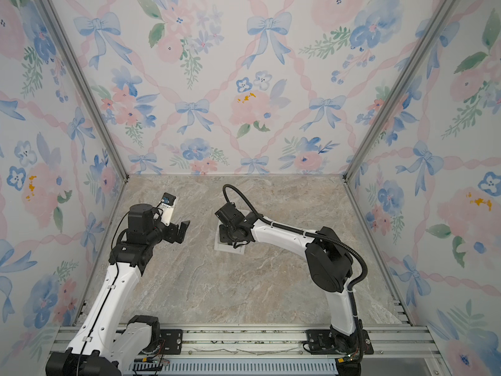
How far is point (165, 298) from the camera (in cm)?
84.7
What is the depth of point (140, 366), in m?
0.744
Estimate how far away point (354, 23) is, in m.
0.750
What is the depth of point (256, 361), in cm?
72.7
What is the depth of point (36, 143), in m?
0.667
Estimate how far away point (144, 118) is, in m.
1.006
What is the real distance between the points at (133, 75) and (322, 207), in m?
0.971
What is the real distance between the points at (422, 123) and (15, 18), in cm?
127.0
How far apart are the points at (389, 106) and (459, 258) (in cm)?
59.7
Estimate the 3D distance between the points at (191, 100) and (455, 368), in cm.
125.1
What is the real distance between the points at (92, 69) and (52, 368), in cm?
91.1
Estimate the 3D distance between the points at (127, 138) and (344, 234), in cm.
106.6
